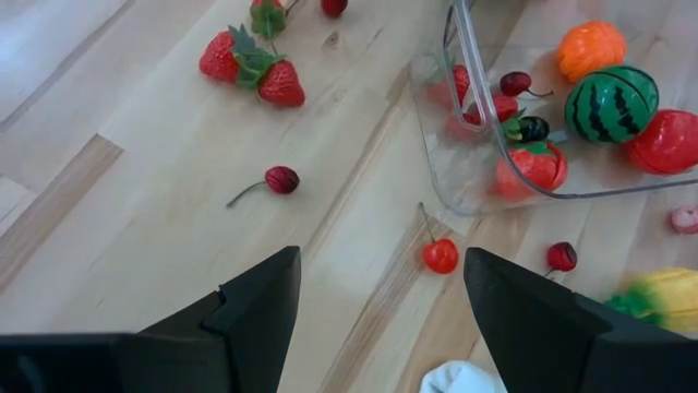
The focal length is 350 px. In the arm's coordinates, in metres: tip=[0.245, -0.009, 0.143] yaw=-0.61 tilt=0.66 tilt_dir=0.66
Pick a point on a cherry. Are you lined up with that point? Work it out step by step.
Cherry: at (515, 82)
Spot straight below the gripper: (320, 283)
Error right in the image: about 0.157 m
Error up in the image: about 0.163 m
Image right, in the arm's axes = (cos(yaw), sin(yaw)) = (cos(-0.61), sin(-0.61)) = (0.820, -0.573)
Image up, in the arm's axes = (-sin(yaw), cos(yaw)) = (0.573, 0.820)
Move = error right * image right + error up * image up = 0.157 * (0.820, -0.573) + 0.163 * (0.573, 0.820) = (0.222, 0.044) m
Goal = tip + move = (0.245, -0.009) + (0.222, 0.044) = (0.467, 0.035) m
Distance to move = sqrt(0.222^2 + 0.044^2) = 0.226 m
Lined up (within 0.02 m)? 0.226 >= 0.02, so no
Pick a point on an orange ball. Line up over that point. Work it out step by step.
Orange ball: at (592, 49)
Spot straight below the gripper: (320, 283)
Error right in the image: about 0.218 m
Error up in the image: about 0.189 m
Image right, in the arm's axes = (cos(yaw), sin(yaw)) = (cos(-0.61), sin(-0.61)) = (0.820, -0.573)
Image up, in the arm's axes = (-sin(yaw), cos(yaw)) = (0.573, 0.820)
Move = error right * image right + error up * image up = 0.218 * (0.820, -0.573) + 0.189 * (0.573, 0.820) = (0.287, 0.030) m
Goal = tip + move = (0.245, -0.009) + (0.287, 0.030) = (0.532, 0.021) m
Distance to move = sqrt(0.287^2 + 0.030^2) = 0.289 m
Already lined up (within 0.02 m)? 0.289 >= 0.02, so no
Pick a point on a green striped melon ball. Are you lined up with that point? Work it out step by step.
Green striped melon ball: at (612, 104)
Spot straight below the gripper: (320, 283)
Error right in the image: about 0.212 m
Error up in the image: about 0.130 m
Image right, in the arm's axes = (cos(yaw), sin(yaw)) = (cos(-0.61), sin(-0.61)) = (0.820, -0.573)
Image up, in the arm's axes = (-sin(yaw), cos(yaw)) = (0.573, 0.820)
Move = error right * image right + error up * image up = 0.212 * (0.820, -0.573) + 0.130 * (0.573, 0.820) = (0.248, -0.015) m
Goal = tip + move = (0.245, -0.009) + (0.248, -0.015) = (0.493, -0.024) m
Distance to move = sqrt(0.248^2 + (-0.015)^2) = 0.248 m
Lined up (within 0.02 m)? 0.248 >= 0.02, so no
